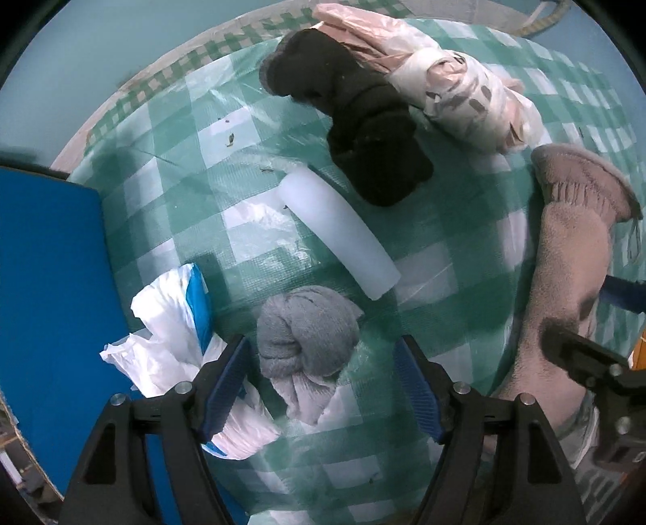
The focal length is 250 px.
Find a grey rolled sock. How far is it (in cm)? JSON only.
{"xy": [309, 327], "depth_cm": 9.0}
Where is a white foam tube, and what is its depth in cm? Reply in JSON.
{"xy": [339, 226], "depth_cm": 10.8}
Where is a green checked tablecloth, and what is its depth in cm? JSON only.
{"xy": [170, 162], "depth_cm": 12.3}
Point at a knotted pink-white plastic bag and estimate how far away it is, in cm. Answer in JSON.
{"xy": [464, 93], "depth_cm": 6.9}
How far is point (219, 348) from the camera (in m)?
0.11
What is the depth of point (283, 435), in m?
0.13
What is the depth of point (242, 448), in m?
0.09
